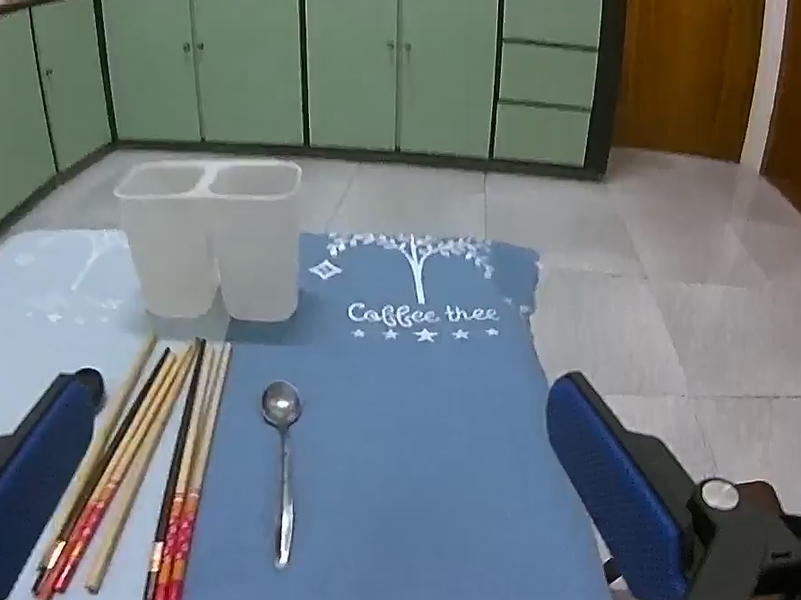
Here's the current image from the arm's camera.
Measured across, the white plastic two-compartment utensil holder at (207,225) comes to 14.3cm.
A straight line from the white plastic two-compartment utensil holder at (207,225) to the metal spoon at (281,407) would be 15.5cm long.
